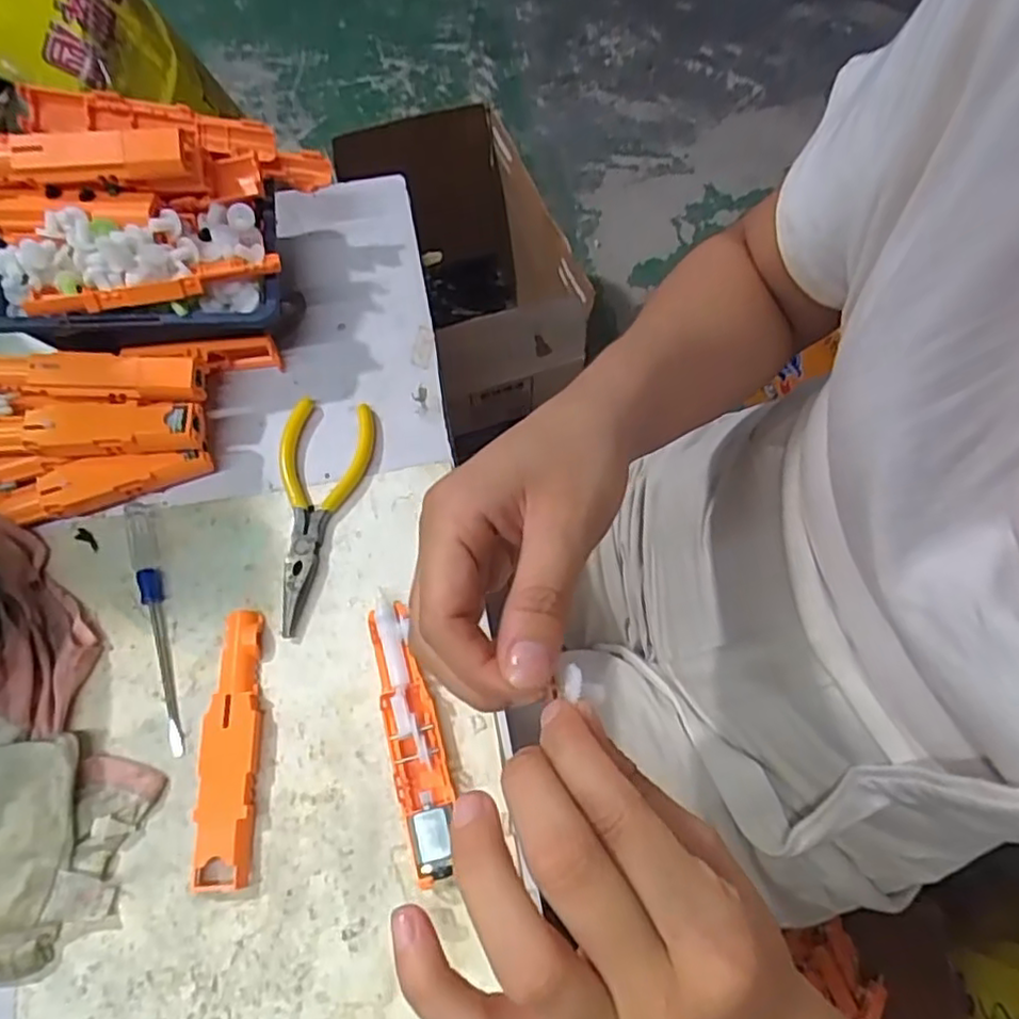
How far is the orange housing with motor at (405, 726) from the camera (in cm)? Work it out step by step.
Edges: (385, 598), (444, 879)
Real span parallel to the image plane ≈ 13.0 cm
Span in pixels = √((444 - 385)² + (879 - 598)²) = 287 px
Focal length ≈ 700 px
Depth = focal length × real span / span in pixels = 700 × 13.0 / 287 = 31.7 cm
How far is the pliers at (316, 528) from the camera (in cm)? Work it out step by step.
Edges: (294, 408), (294, 637)
Real span parallel to the image plane ≈ 11.9 cm
Span in pixels = 637 - 408 = 229 px
Depth = focal length × real span / span in pixels = 700 × 11.9 / 229 = 36.4 cm
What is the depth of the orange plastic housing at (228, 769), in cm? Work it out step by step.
Edges: (241, 609), (217, 893)
Real span parallel to the image plane ≈ 12.9 cm
Span in pixels = √((241 - 217)² + (893 - 609)²) = 285 px
Depth = focal length × real span / span in pixels = 700 × 12.9 / 285 = 31.7 cm
